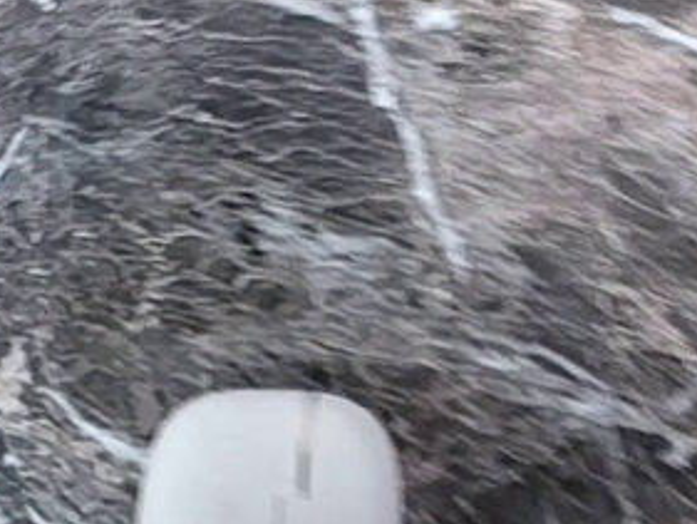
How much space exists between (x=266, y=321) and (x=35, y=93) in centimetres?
8.3

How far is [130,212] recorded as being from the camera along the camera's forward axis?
0.179 meters

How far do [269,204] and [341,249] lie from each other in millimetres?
18

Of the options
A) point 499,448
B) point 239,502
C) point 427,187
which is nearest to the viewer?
point 239,502

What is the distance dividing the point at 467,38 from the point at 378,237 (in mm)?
52

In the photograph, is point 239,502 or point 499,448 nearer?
point 239,502

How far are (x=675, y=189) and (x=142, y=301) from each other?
0.372 ft

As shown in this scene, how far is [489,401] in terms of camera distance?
0.518ft

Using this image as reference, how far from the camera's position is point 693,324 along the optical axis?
15.9cm

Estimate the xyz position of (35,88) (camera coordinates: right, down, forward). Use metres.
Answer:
(-0.075, -0.043, 0.194)

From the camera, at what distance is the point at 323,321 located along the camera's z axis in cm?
16.7

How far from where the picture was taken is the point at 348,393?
161 mm

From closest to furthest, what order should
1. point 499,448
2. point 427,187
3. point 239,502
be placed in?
point 239,502 → point 499,448 → point 427,187

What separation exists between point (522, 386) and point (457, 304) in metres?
0.020

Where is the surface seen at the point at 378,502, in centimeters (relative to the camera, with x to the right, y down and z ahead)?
(0.5, 3.9, 13.4)

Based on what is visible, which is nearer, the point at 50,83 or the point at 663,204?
the point at 663,204

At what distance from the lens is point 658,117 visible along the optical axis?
17.6 centimetres

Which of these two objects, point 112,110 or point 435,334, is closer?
point 435,334

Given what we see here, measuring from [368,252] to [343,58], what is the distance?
0.047 m

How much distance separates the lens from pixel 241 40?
0.192 metres

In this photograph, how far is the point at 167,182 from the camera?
0.181m

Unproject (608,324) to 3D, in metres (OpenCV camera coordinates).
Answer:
(0.051, 0.011, 0.161)

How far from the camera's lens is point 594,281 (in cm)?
16.5
